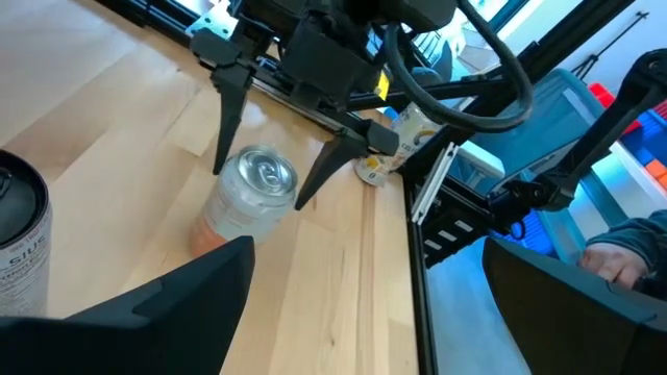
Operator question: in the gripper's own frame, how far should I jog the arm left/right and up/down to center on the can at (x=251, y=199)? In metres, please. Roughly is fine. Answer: You'd move 0.08 m left and 0.04 m down.
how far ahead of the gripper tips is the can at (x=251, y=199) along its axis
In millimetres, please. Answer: Approximately 146 mm.
